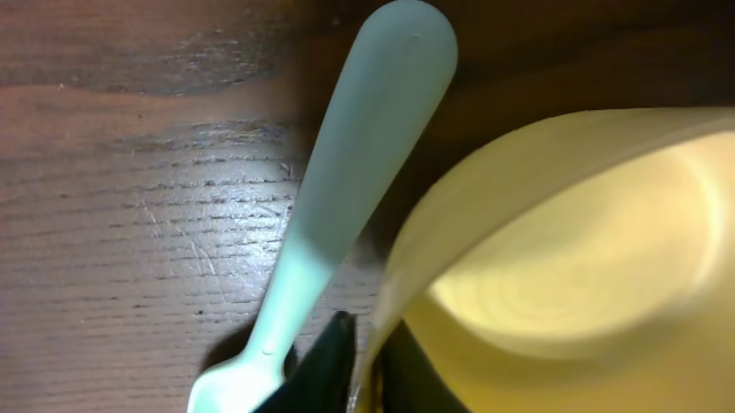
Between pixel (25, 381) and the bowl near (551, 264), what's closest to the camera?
the bowl near (551, 264)
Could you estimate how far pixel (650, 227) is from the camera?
10cm
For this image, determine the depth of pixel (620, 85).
9cm
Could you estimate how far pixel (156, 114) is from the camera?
9cm
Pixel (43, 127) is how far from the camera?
9cm
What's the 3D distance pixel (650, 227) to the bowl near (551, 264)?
3cm
